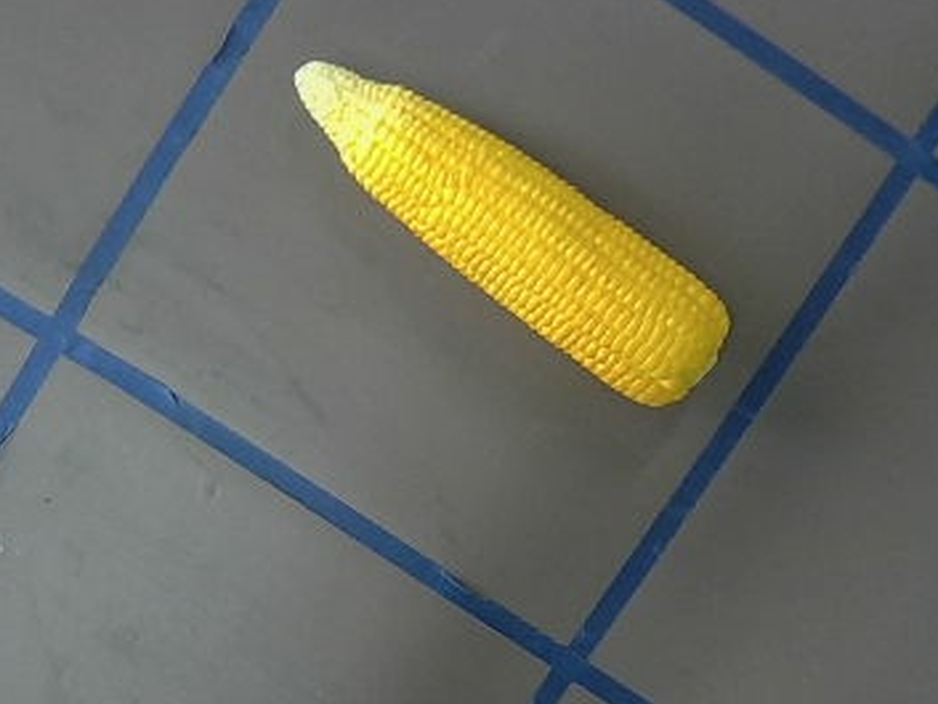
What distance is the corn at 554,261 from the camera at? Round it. 43 cm
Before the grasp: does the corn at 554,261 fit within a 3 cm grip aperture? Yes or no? no
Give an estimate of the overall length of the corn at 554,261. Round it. 18 cm
